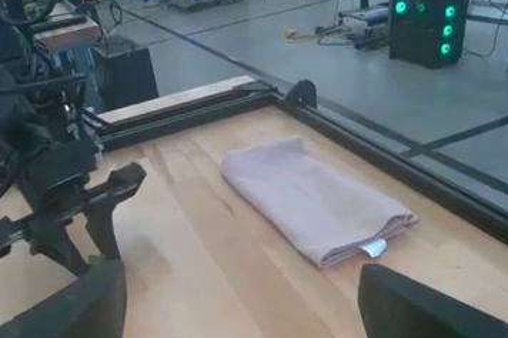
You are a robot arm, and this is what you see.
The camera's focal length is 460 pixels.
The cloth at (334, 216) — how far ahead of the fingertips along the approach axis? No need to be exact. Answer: roughly 345 mm
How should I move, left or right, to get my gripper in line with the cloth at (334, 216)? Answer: right
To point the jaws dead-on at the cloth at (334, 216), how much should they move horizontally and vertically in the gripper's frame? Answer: 122 mm to the right and 115 mm down
